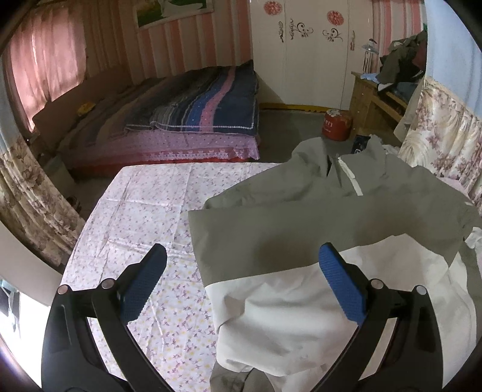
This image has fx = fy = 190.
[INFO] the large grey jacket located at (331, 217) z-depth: 0.7 feet.
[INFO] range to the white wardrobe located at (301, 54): 5.5 feet.
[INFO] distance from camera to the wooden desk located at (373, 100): 3.7 feet.
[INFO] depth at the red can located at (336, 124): 5.2 feet.
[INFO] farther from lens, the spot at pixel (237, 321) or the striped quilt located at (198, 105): The striped quilt located at (198, 105).
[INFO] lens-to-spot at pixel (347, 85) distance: 6.0 feet.
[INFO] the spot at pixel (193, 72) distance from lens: 7.2 feet.
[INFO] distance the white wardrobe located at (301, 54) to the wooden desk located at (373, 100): 3.6 feet.
